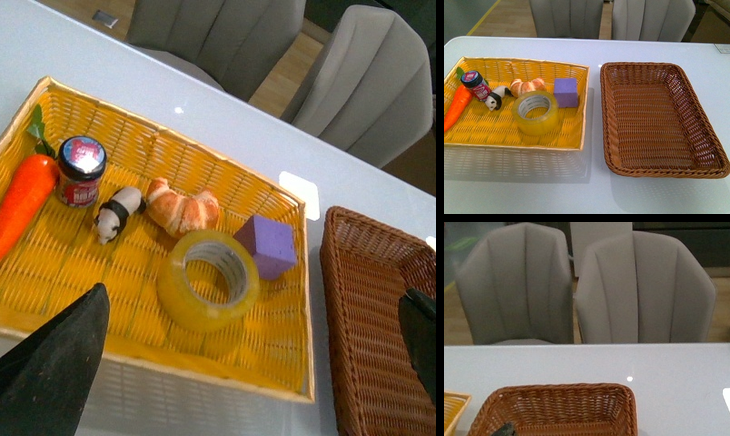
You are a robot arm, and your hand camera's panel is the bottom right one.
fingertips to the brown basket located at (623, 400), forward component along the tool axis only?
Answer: 35.3cm.
